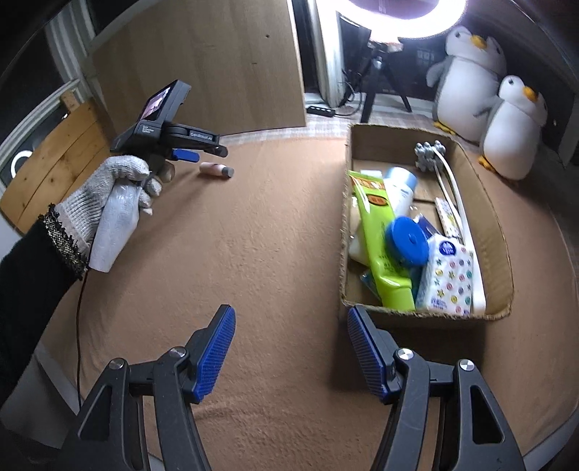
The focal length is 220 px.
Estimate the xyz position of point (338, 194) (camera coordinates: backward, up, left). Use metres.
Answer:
(-0.292, 0.077, -0.066)

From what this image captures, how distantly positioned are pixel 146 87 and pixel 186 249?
0.457 m

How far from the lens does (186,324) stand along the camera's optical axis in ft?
0.754

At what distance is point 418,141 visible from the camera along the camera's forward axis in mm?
262

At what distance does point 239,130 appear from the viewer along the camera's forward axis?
437mm

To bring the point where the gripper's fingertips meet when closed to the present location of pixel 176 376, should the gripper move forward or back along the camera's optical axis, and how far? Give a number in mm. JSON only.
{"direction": "back", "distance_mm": 68}

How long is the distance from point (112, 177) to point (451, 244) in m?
0.376

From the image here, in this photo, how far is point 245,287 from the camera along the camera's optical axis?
244 millimetres

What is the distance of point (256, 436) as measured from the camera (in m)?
0.157

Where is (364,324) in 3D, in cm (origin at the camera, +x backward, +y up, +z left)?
(-9.5, -3.3, -3.4)

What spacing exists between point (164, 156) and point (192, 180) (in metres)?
0.119

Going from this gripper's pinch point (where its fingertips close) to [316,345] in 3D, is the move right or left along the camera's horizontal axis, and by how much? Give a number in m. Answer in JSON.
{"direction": "right", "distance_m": 0.024}

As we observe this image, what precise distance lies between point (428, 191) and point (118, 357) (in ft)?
1.614

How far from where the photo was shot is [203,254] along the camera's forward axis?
0.913 feet

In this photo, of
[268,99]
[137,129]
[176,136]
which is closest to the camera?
[137,129]

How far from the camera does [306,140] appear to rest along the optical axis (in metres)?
0.376

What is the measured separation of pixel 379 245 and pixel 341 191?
13.2 centimetres

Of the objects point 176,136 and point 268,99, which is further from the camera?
point 268,99

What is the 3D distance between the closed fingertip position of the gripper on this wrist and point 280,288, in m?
0.108

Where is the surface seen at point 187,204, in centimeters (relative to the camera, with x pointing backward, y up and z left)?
(-33.8, 7.7, 17.1)

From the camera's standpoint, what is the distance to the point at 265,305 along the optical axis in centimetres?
22.9

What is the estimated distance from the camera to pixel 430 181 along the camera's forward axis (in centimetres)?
27.2

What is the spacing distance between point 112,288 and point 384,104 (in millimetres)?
692

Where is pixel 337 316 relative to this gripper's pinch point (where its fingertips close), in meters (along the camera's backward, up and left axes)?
(-0.081, -0.027, -0.045)

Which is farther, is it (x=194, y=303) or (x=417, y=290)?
(x=194, y=303)

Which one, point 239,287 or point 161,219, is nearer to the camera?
point 239,287

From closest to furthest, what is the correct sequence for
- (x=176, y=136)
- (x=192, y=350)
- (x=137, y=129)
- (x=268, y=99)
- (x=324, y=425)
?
(x=192, y=350)
(x=324, y=425)
(x=137, y=129)
(x=176, y=136)
(x=268, y=99)
